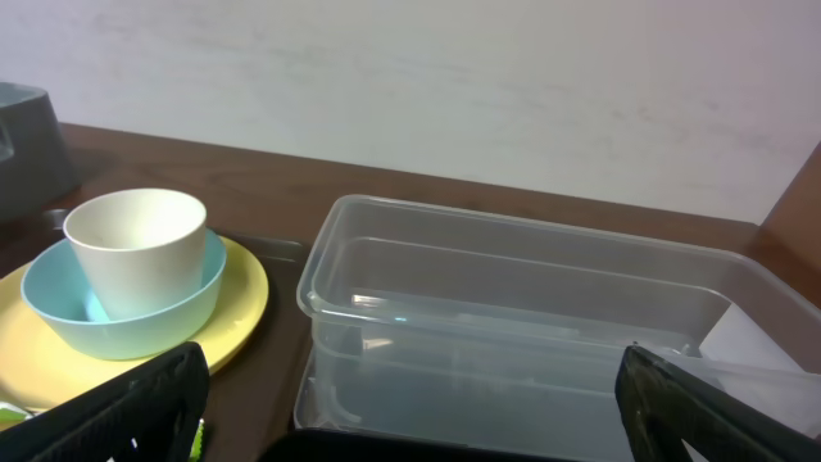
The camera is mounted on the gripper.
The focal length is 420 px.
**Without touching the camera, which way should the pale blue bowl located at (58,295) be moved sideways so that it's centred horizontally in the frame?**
right

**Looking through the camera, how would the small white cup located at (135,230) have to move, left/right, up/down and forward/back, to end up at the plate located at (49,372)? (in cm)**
left: 3.5cm / down: 8.7cm / back: 2.7cm

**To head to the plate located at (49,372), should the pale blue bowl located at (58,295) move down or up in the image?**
down

